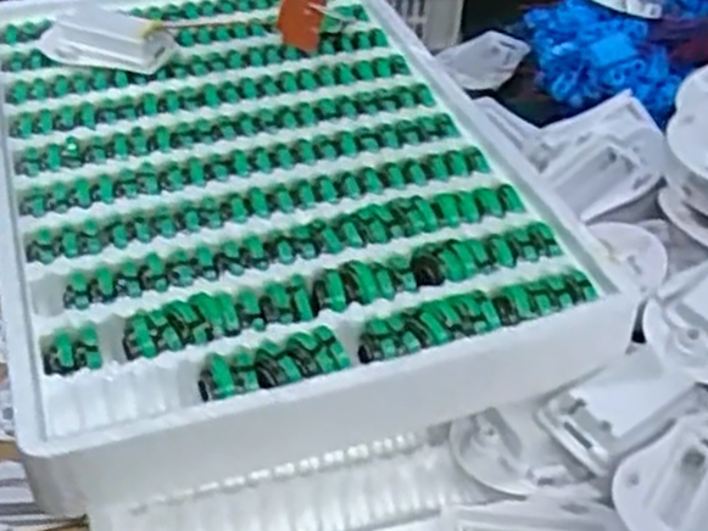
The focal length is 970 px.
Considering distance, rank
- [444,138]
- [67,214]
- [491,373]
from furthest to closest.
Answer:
[444,138]
[67,214]
[491,373]

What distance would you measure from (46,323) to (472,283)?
0.178 metres

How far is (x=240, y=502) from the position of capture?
39.7cm

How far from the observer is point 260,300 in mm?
406

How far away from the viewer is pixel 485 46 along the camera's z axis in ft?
2.358

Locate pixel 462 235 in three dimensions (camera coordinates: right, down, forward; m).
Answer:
(0.048, -0.014, 0.440)

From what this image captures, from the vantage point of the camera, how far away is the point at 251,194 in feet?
1.511

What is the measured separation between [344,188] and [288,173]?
2.9cm

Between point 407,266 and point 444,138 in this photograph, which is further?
point 444,138

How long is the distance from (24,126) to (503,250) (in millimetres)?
254

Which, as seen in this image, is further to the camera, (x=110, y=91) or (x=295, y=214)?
(x=110, y=91)

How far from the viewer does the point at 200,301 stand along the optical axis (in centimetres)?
39.8

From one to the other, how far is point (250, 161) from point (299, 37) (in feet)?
0.351

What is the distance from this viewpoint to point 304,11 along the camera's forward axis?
538 mm

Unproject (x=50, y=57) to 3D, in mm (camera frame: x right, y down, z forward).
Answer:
(-174, -119, 539)

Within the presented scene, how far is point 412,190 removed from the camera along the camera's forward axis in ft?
1.515

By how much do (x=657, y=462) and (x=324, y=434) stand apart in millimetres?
121

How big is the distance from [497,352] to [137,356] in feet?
0.464

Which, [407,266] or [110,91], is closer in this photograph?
[407,266]

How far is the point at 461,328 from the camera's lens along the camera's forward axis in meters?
0.393

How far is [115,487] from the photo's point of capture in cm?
34.9

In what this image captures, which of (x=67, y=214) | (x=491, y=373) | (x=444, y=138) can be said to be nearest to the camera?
(x=491, y=373)

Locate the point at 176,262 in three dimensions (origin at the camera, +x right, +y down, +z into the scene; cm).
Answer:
(-7.9, -0.1, 42.3)
